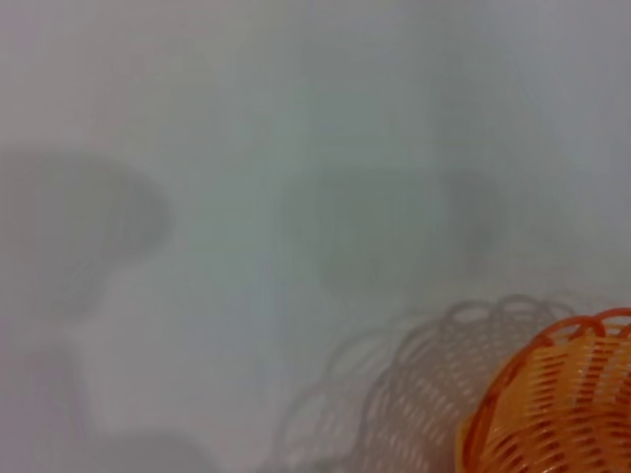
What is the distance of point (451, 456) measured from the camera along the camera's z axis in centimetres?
22.6

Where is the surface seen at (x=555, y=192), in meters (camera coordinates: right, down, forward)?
(0.124, -0.023, 0.305)

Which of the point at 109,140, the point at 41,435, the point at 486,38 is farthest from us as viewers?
the point at 486,38

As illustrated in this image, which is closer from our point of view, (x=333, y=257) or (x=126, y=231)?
(x=126, y=231)

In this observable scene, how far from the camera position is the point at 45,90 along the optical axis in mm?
183

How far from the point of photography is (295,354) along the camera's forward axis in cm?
20.4

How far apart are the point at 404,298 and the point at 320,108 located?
0.269 ft

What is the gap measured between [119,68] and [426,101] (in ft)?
0.448

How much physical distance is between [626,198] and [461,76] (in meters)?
0.127

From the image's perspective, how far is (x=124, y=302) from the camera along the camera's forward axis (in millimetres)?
179

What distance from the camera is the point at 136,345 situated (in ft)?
0.582

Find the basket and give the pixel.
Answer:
(561, 403)

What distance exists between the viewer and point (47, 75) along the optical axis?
0.606ft

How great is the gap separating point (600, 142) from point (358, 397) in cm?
22.2

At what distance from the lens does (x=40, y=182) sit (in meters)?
0.175

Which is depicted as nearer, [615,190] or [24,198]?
[24,198]

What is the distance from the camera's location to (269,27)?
9.27 inches

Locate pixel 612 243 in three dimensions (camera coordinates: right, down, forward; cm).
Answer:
(16.0, 0.3, 31.9)
